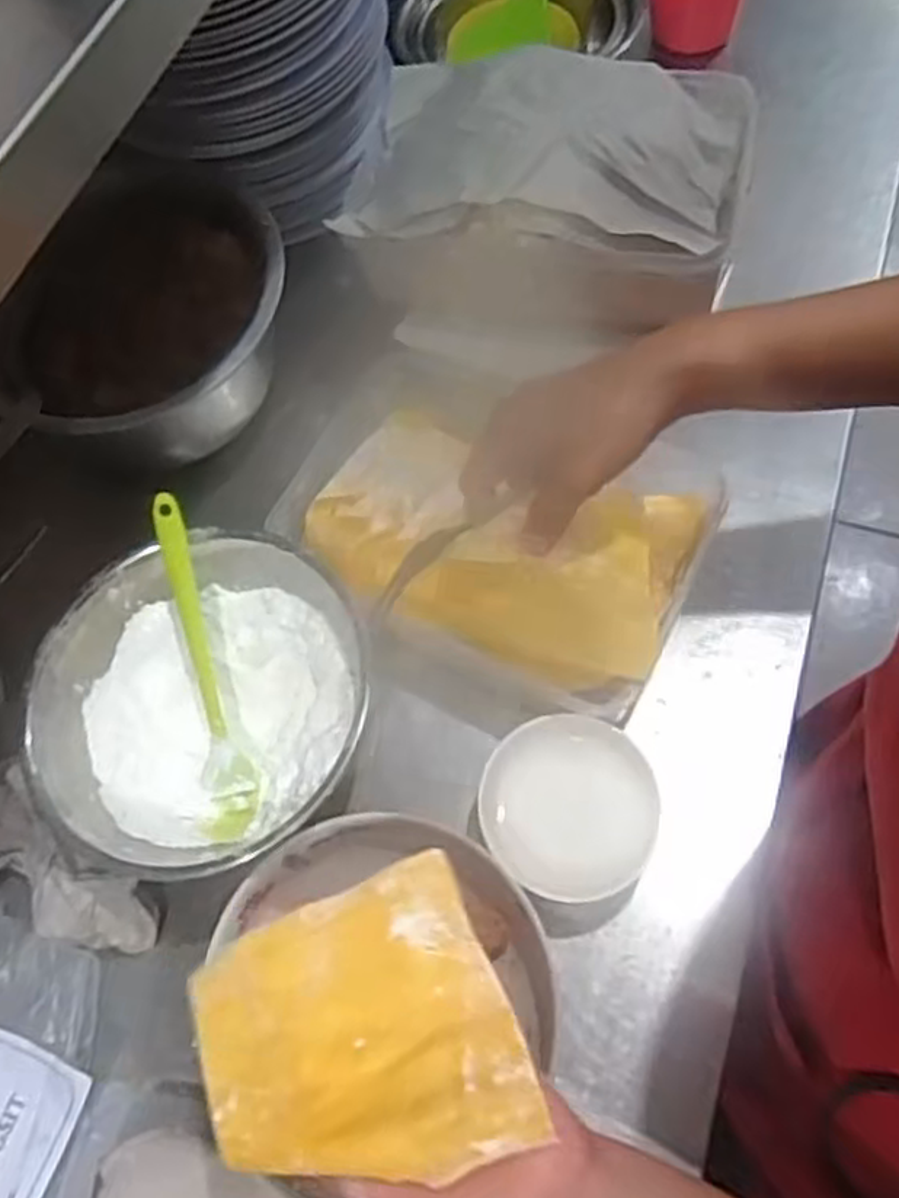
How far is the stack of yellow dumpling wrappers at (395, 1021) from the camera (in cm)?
37.6
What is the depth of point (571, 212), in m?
0.564
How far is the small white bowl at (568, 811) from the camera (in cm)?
51.3
